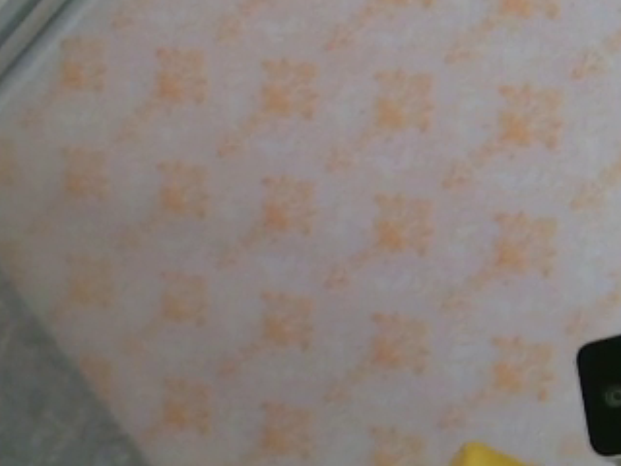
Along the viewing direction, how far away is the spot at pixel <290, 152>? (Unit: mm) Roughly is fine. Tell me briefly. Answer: Its depth is about 622 millimetres.
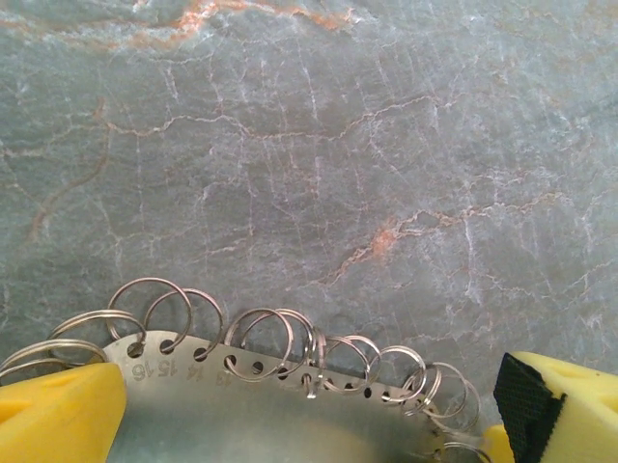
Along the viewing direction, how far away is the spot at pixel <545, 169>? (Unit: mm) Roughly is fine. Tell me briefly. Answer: Its depth is about 257 millimetres.
